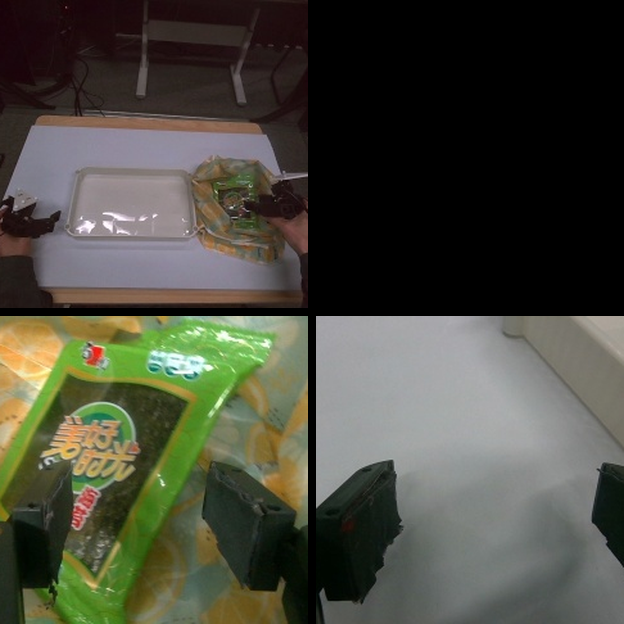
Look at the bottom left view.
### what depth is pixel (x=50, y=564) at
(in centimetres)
7.3 centimetres

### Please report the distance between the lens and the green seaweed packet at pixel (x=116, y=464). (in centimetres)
13.6 centimetres

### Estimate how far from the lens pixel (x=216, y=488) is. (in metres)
0.095 metres

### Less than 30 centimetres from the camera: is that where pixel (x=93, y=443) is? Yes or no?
Yes

